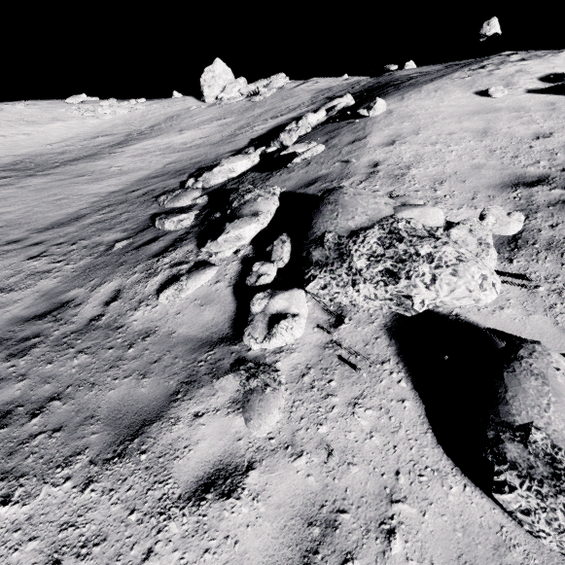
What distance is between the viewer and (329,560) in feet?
7.62

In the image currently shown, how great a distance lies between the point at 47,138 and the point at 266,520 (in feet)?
108

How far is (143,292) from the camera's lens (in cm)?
560

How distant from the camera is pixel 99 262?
23.6 feet

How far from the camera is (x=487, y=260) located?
3.57 meters

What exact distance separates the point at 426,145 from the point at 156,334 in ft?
23.6

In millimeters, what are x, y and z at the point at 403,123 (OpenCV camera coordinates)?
(3351, -4403, 8860)

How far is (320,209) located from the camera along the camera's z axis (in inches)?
198

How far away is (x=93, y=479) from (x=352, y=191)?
496 cm

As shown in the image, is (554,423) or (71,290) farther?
(71,290)

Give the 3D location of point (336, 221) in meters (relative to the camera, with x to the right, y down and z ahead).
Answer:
(0.80, -0.89, 4.62)

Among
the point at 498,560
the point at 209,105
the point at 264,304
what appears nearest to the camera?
the point at 498,560

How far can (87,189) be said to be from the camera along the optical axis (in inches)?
521

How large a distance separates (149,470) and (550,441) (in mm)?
3522

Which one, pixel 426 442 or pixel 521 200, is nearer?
pixel 426 442

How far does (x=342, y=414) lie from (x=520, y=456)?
1475 millimetres

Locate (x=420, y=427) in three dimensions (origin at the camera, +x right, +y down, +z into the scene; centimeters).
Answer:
(134, 141, 301)

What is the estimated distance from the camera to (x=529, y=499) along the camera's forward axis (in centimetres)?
232

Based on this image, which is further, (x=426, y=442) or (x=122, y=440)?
(x=122, y=440)

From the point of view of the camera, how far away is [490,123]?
26.5ft

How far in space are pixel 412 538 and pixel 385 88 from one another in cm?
1543

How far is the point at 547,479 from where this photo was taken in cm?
235

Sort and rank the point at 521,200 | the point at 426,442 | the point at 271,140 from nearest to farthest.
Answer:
the point at 426,442 → the point at 521,200 → the point at 271,140
